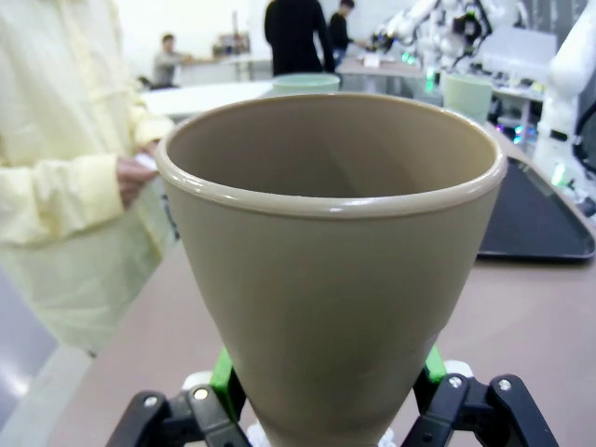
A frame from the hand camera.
### Which one is closer to the lens, the spot at 241,20 or the brown cup @ 331,270, in this image?
The brown cup @ 331,270.

### the spot at 85,288 further than 30 cm from cam
Yes.

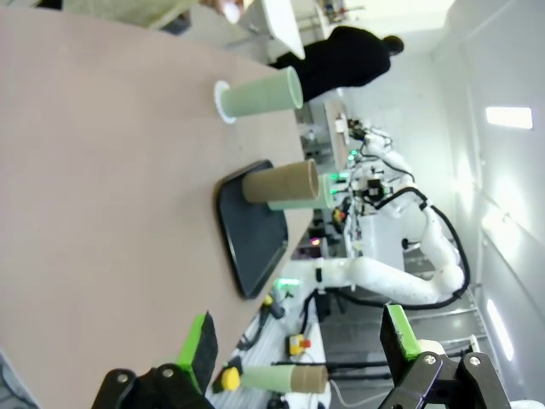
### Which one is closer to the lens, the spot at 230,212 or the spot at 485,145, in this image?
The spot at 230,212.

### the coaster @ 220,88 further than 31 cm from cam
Yes.

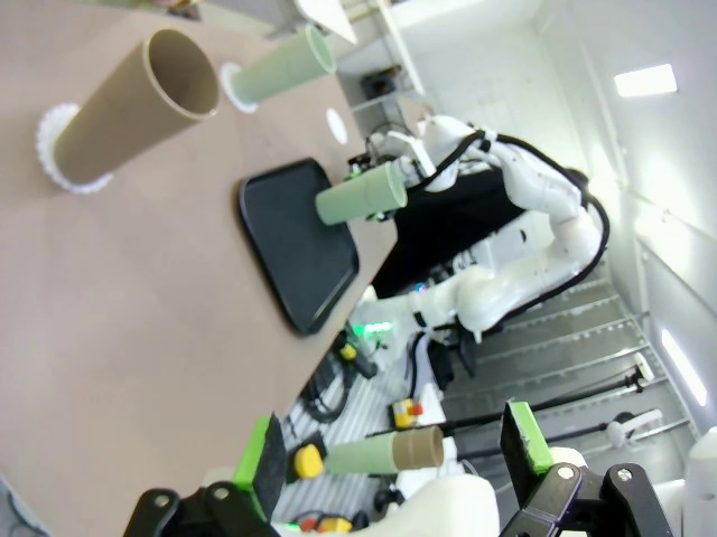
### Which one is closer to the lens, the spot at 357,308 or the brown cup @ 134,106, in this image?
The brown cup @ 134,106.

### the tray @ 294,239 further than 140 cm from cam
No.

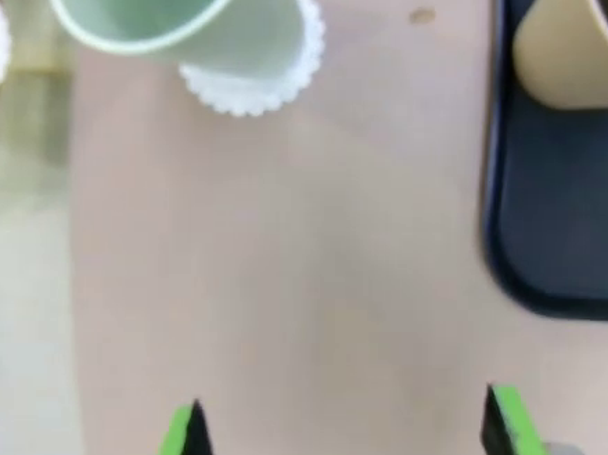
### the coaster @ 254,89 further than 56 cm from cam
No.

